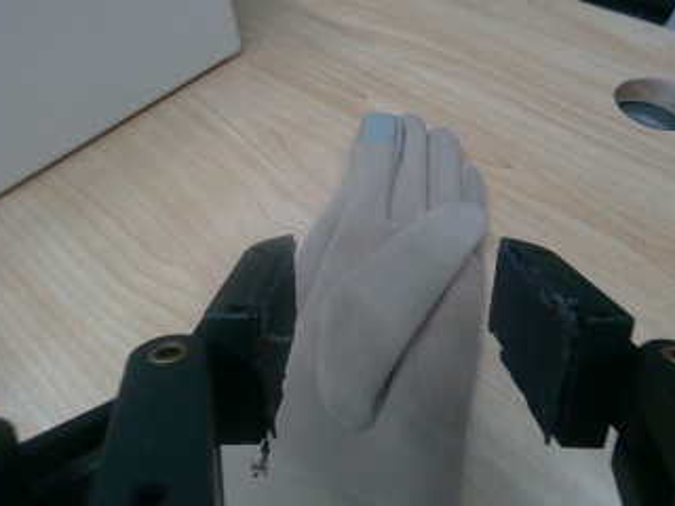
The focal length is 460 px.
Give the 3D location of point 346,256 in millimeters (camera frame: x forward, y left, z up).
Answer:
(206, -4, -1)

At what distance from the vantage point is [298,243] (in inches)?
8.70

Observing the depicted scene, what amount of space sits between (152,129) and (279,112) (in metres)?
0.075

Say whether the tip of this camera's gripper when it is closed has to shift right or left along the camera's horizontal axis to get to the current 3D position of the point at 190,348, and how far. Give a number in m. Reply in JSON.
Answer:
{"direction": "left", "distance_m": 0.034}

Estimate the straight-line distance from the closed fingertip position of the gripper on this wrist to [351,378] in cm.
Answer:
6.3

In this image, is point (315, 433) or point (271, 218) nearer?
point (315, 433)

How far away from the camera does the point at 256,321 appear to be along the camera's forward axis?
7.3cm

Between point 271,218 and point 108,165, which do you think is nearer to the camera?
point 271,218

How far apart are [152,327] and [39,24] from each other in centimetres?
15.3

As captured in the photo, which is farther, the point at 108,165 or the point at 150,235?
the point at 108,165

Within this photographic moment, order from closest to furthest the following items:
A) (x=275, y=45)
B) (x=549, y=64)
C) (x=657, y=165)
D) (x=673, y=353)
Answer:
(x=673, y=353)
(x=657, y=165)
(x=549, y=64)
(x=275, y=45)

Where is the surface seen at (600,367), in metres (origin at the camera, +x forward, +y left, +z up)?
(0.069, -0.040, -0.018)

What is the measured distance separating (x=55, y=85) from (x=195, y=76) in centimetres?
8.5

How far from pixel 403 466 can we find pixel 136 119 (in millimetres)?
243

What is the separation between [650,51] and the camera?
29.7cm

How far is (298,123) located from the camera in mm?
270

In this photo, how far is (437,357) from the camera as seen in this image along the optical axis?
171mm

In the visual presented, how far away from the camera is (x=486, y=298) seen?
19.4 cm

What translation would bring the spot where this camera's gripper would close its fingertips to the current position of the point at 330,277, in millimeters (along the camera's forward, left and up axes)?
(89, 15, -4)

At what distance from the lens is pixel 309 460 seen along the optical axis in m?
0.158

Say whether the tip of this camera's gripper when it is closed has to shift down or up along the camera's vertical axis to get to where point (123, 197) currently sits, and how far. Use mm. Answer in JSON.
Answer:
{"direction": "up", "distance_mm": 36}

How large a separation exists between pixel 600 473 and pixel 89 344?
0.204 meters

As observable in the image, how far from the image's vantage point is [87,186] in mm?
248

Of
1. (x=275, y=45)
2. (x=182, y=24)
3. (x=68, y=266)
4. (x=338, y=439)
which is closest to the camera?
(x=338, y=439)

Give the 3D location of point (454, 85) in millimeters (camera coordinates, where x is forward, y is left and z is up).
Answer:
(285, -73, 105)

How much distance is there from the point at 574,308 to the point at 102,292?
0.658ft

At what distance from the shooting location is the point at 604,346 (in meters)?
0.068
